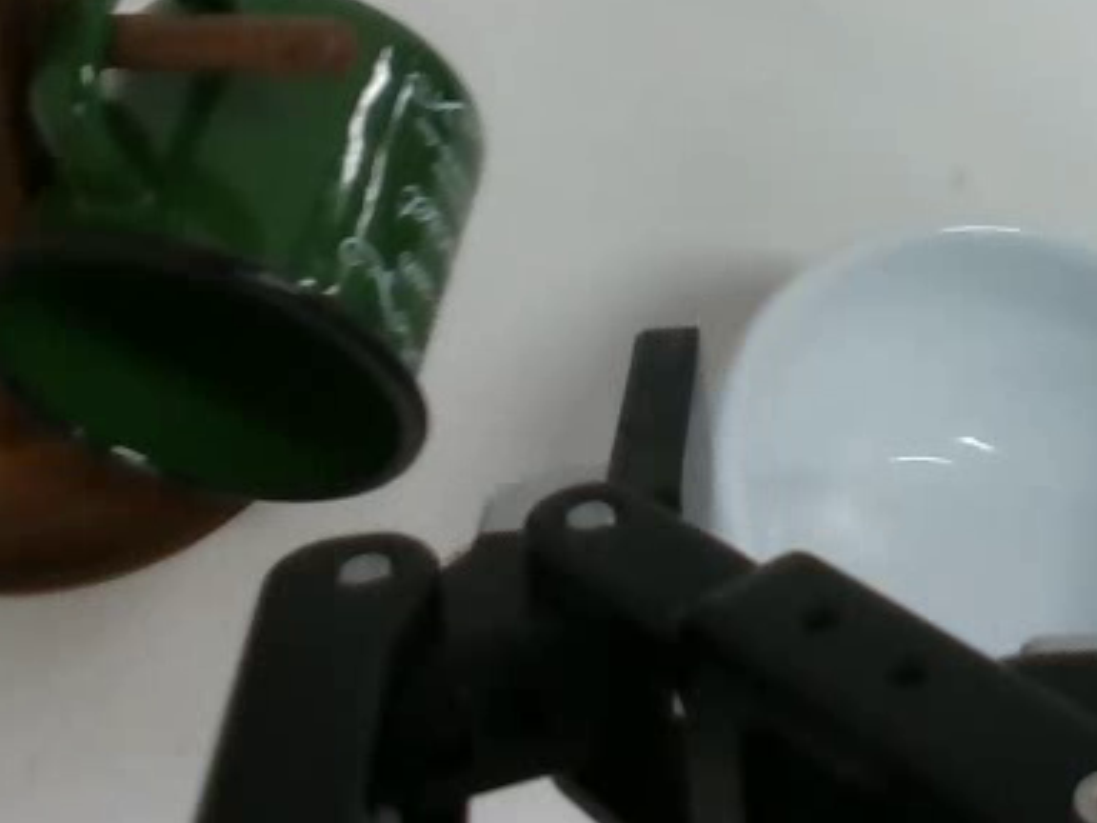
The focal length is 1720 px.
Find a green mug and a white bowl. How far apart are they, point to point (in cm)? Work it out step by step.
Green mug: at (229, 275), depth ≈ 30.9 cm
White bowl: at (998, 421), depth ≈ 43.7 cm
Gap across the image ≈ 15.9 cm
Depth gap = 43.7 - 30.9 = 12.8 cm
Distance = sqrt(gap across the image^2 + depth gap^2) = sqrt(15.9^2 + 12.8^2) = 20.4 cm
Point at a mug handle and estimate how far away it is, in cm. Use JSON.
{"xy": [69, 107], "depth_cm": 30.0}
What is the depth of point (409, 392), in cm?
33.0
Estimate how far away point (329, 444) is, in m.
0.366
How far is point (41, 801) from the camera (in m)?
0.377
